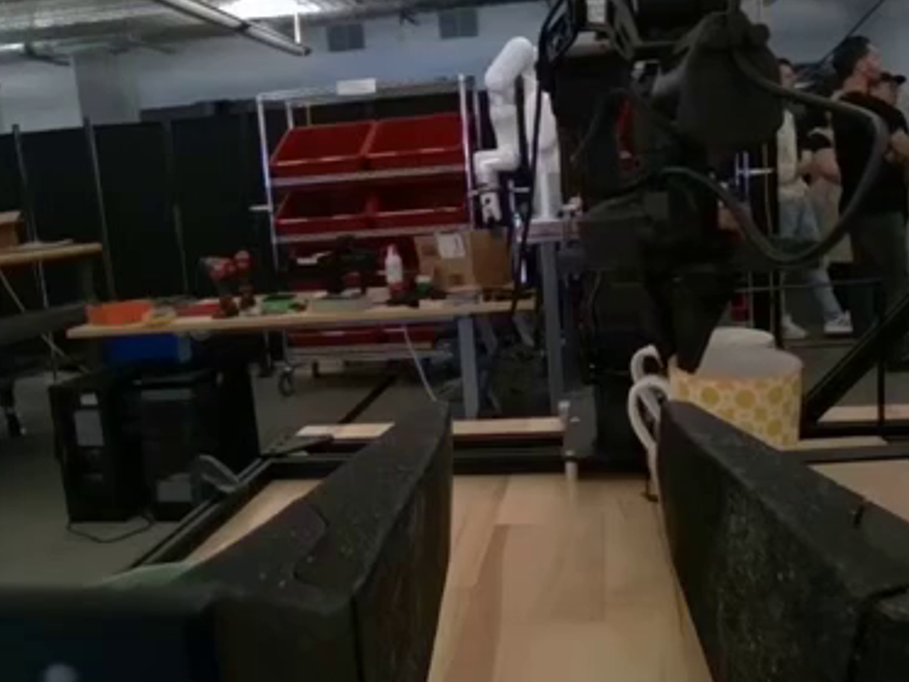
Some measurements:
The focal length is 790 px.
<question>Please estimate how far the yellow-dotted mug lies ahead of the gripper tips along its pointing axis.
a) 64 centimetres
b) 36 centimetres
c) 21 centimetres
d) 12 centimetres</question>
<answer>b)</answer>
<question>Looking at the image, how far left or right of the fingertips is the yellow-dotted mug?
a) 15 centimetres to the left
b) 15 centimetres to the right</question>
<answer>b)</answer>
